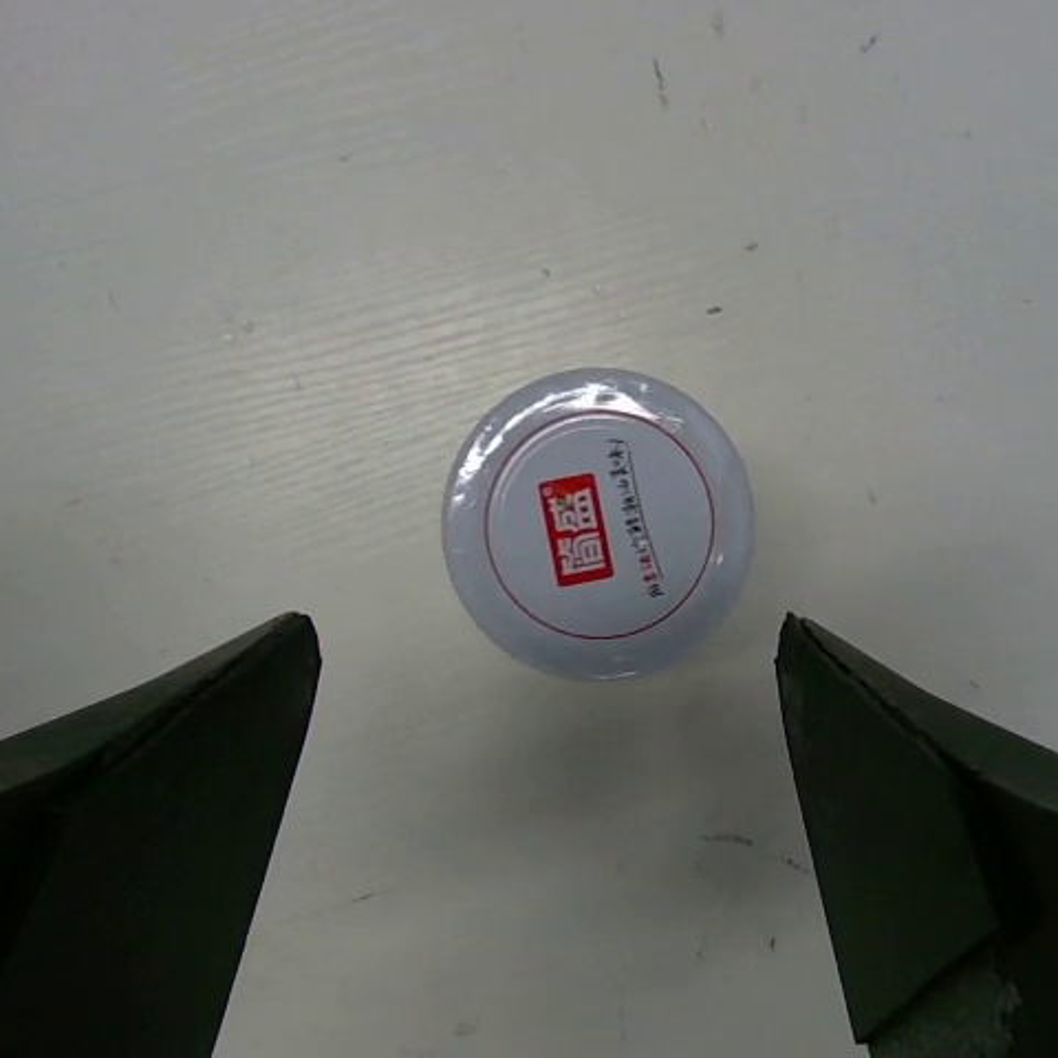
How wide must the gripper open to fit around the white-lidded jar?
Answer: Just about 5.9 centimetres.
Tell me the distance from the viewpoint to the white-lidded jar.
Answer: The depth is 16.5 centimetres.
